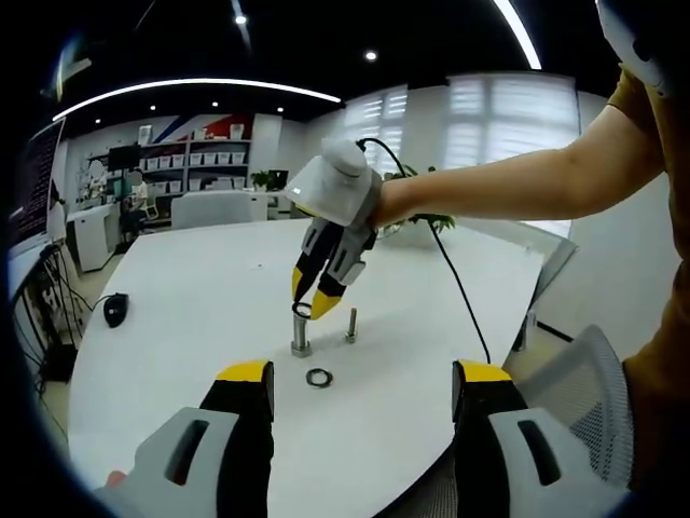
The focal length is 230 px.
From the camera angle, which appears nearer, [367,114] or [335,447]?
[335,447]

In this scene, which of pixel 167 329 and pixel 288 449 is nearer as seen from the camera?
pixel 288 449

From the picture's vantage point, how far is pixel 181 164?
2.583m

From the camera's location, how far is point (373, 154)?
3.000 m

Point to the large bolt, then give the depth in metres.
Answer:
(301,334), 0.296 metres

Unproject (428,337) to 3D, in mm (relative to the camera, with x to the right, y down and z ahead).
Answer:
(137, 132, 392)

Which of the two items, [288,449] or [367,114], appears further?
[367,114]

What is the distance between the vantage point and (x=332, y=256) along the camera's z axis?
252 mm

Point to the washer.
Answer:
[303,311]

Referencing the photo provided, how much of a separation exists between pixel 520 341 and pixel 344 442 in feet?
3.348

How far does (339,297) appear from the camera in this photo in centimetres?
26.2

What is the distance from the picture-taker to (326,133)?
3803 mm

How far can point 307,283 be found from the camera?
287mm

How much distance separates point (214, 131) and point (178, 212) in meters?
3.281

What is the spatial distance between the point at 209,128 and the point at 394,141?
10.104 feet

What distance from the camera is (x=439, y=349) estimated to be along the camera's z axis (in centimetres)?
35.9

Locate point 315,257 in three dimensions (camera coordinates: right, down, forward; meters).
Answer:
(-0.048, -0.010, 0.278)

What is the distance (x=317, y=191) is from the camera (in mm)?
189

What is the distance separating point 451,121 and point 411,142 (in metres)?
0.601
